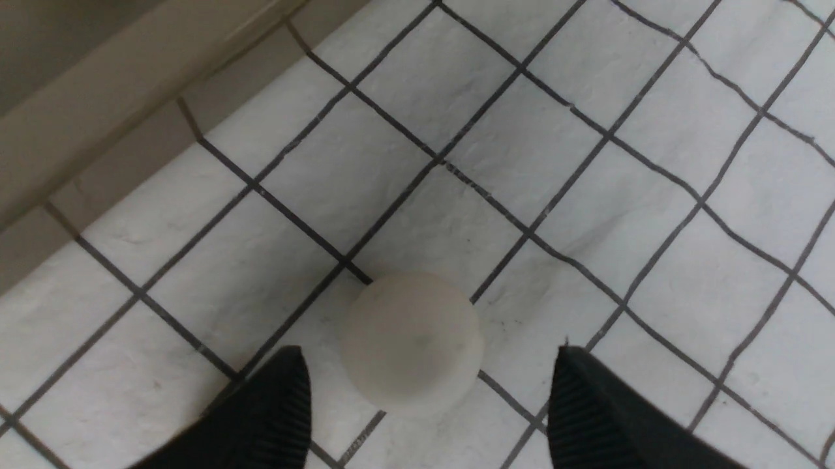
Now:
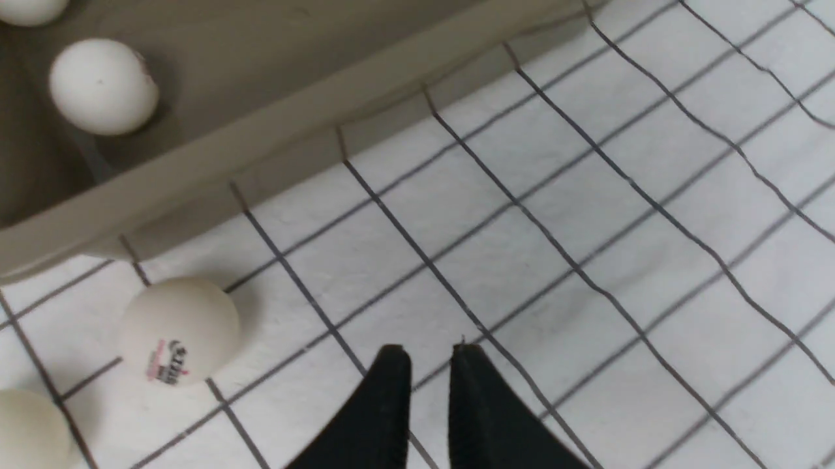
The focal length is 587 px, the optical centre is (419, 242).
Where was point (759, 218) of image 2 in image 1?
[725, 129]
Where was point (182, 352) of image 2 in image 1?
out of view
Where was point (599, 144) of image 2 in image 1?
[524, 64]
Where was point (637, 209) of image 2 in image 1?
[586, 142]
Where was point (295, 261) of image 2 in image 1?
[162, 295]
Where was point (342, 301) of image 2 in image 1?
[241, 338]
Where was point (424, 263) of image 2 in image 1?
[339, 263]
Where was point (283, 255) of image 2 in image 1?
[144, 290]
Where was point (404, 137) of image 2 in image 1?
[279, 95]
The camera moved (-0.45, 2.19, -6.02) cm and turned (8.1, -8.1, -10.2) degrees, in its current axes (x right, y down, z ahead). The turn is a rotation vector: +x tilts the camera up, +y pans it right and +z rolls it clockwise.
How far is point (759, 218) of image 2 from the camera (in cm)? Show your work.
Same point in image 1: (725, 129)
Lens distortion: small
Corrected for the turn = (725, 129) rotated by (-8.1, 8.1, 10.2) degrees = (845, 274)
Disparity in x = 845 - 759 = 86 px
Pixels from centre = 845 - 419 = 426 px
Depth = (focal length * move right - pixels from centre * move ahead) / disparity = (587 * (-0.45) - 426 * (-6.02)) / 86 = (-264.15 - (-2564.52)) / 86 = 2300.37 / 86 = 26.7 cm
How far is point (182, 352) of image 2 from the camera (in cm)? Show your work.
Same point in image 1: out of view, so can't triangulate
Depth ~ 20.3 cm
